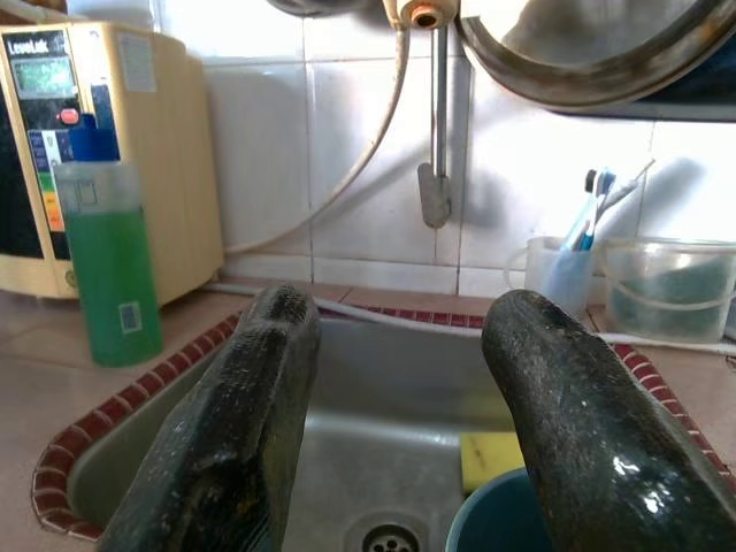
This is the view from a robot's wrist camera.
How far off is the point at (x=462, y=102) from whoever took this picture?
Answer:
~20.3 inches.
What's the depth to the point at (x=184, y=335)?
Answer:
~18.2 inches.
Is the point at (x=628, y=73) more in the foreground than the point at (x=582, y=457)? Return a boolean.
Answer:
False
If I'm looking through this camera, how far away is the point at (x=36, y=55)?
Answer:
~16.6 inches.
Give the depth of the point at (x=260, y=159) relative to the camera.
Answer:
~23.3 inches.
What's the spatial distance between the point at (x=260, y=159) and the point at (x=462, y=102)?
Answer:
~10.3 inches.
From the camera, how far is the point at (x=388, y=240)?
Answer:
~23.0 inches.
